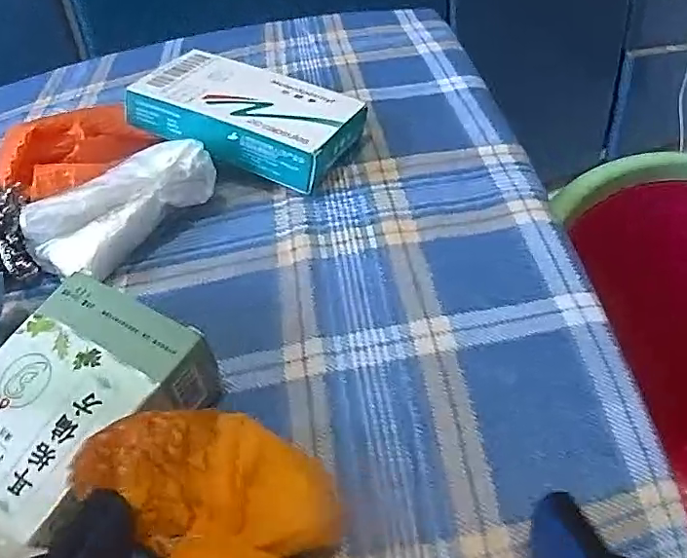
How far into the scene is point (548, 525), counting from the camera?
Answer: 103 millimeters.
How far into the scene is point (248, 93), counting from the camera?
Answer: 235 millimeters.
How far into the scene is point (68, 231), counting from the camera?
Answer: 195 millimeters.
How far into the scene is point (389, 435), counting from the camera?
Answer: 151 millimeters.
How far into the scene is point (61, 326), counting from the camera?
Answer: 155 millimeters.
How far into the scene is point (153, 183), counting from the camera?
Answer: 207 millimeters.
